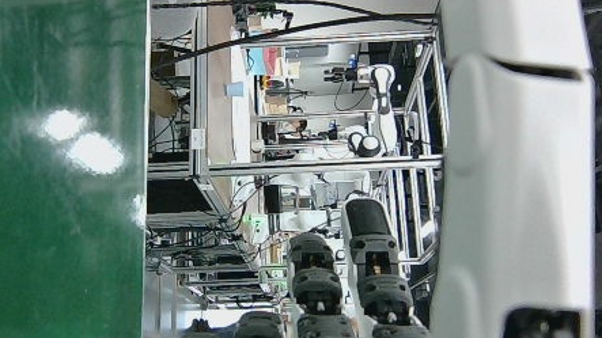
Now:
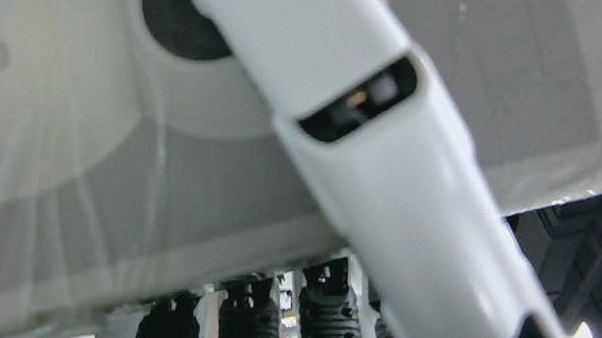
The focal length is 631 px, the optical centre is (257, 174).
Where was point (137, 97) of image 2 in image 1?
out of view
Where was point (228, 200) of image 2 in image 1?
out of view
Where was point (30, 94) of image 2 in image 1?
out of view
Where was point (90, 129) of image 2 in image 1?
out of view
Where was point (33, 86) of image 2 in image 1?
out of view
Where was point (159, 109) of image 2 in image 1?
out of view
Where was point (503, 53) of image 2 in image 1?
out of view
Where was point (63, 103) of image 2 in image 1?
out of view
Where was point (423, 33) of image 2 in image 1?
out of view
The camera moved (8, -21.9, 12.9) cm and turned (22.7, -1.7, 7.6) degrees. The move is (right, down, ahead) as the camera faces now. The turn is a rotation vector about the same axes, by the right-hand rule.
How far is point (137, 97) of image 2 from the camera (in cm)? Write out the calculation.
Match in image 1: out of view, so can't triangulate
Depth by eye ≈ 17.3 cm
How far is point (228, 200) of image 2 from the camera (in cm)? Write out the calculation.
Match in image 1: out of view, so can't triangulate
Depth by eye ≈ 16.8 cm
